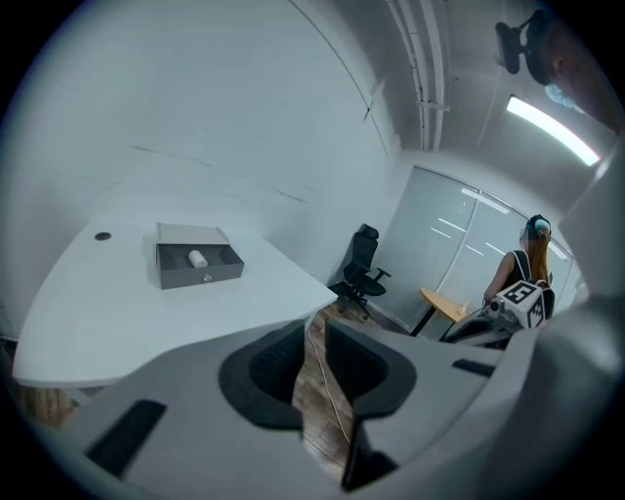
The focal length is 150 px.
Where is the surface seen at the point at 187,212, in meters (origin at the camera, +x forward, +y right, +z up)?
(0.515, -0.554, 0.161)

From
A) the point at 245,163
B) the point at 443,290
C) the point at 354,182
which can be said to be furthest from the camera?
the point at 443,290

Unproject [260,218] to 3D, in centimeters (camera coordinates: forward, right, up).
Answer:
(82.2, -31.5, 18.2)

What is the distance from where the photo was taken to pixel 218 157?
512mm

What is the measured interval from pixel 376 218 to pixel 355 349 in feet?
7.784

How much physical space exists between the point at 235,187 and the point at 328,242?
104.4cm

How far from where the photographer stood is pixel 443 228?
1.595 m

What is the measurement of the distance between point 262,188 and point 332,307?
1551mm

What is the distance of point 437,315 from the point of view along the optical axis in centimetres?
152.8

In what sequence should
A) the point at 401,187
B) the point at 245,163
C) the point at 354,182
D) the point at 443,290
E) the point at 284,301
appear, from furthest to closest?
the point at 401,187 > the point at 443,290 > the point at 354,182 > the point at 245,163 > the point at 284,301

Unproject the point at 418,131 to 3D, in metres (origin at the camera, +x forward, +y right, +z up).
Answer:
(1.670, 1.663, 1.885)

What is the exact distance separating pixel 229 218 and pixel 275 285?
458 mm

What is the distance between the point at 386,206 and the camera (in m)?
2.067

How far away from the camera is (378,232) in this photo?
78.95 inches

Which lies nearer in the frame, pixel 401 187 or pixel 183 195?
pixel 183 195

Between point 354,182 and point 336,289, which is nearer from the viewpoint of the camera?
point 354,182

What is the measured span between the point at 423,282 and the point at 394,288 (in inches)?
16.89

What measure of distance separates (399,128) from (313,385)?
9.976 ft

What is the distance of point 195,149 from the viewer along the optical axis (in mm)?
429

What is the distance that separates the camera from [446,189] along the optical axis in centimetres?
154.0

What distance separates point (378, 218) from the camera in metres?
2.141

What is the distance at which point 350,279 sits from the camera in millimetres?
1770
